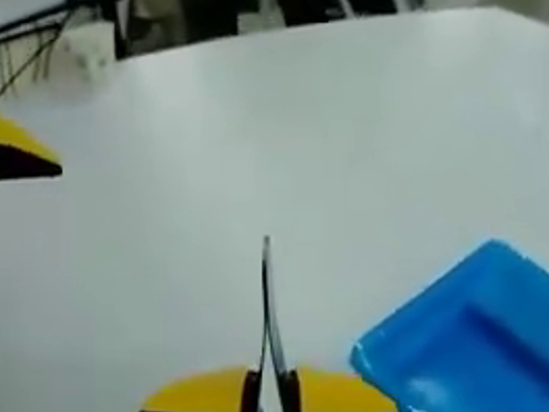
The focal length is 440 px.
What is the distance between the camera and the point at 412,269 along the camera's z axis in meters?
0.293

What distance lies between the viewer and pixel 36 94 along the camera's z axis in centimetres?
55.3

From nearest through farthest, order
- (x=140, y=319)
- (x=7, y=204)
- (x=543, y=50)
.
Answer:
1. (x=140, y=319)
2. (x=7, y=204)
3. (x=543, y=50)

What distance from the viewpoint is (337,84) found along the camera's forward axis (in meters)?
0.540

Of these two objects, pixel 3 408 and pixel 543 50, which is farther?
pixel 543 50

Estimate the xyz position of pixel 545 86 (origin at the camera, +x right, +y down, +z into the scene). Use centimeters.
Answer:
(40.7, -16.7, 54.9)

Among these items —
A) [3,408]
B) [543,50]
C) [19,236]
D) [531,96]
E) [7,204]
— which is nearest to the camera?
[3,408]

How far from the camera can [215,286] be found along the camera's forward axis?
0.941ft

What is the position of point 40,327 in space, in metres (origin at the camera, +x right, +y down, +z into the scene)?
(-0.152, 0.083, 0.253)

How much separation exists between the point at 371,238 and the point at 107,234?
7.89 inches

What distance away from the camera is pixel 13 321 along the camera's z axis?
0.254 metres

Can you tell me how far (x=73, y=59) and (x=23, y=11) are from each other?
0.531 ft

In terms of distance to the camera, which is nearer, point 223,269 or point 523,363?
point 523,363

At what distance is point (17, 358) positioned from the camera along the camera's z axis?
231 millimetres

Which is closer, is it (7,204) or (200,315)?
(200,315)

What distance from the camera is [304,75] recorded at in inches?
22.31

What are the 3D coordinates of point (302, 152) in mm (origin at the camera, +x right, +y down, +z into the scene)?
(27, -50, 413)

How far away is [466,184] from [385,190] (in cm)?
7.8

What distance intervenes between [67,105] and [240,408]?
534 millimetres

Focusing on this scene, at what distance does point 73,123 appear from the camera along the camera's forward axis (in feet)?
1.558

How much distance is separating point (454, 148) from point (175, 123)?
0.296m

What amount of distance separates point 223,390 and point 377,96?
472 mm

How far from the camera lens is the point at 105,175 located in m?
0.388
